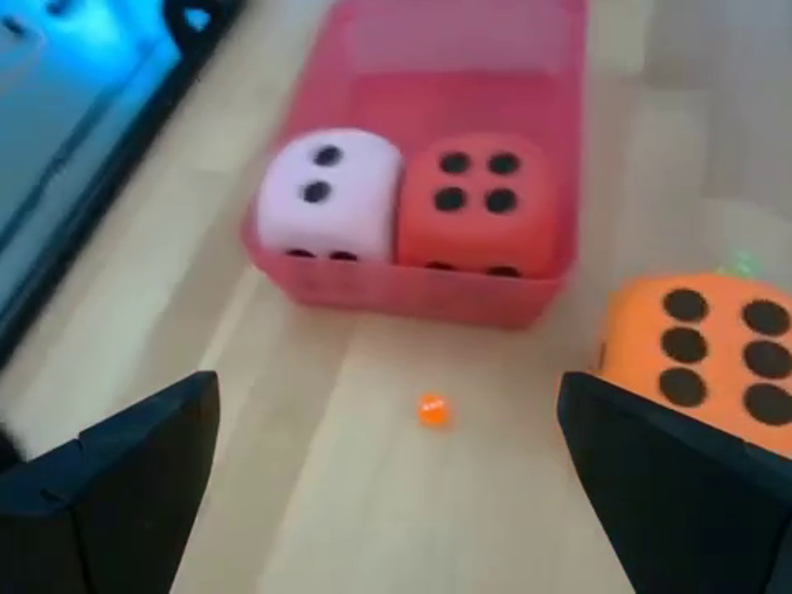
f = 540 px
If you walked around to the far side and faced the camera, would the red die at (479, 223) be on your left or right relative to the pink die at (327, 188)?
left
If a person described the red die at (479, 223) as being to the left of the pink die at (327, 188) here, did they get it right?
no
